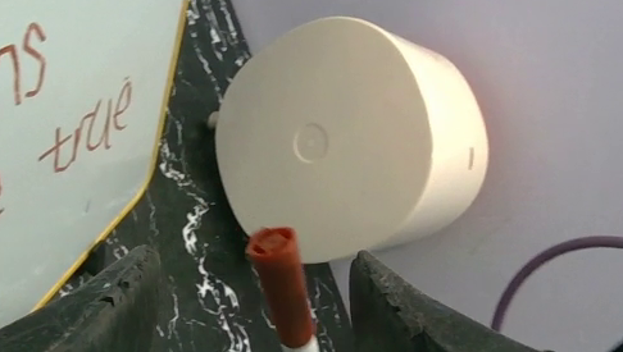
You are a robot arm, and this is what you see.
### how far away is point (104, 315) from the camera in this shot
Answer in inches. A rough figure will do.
4 in or so.

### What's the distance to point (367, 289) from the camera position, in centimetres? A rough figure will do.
The depth is 12 cm.

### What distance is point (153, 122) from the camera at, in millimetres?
416 mm, roughly.

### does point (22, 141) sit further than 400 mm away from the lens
No

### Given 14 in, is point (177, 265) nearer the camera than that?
No

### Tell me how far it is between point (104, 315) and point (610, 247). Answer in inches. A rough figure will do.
My estimate is 25 in.

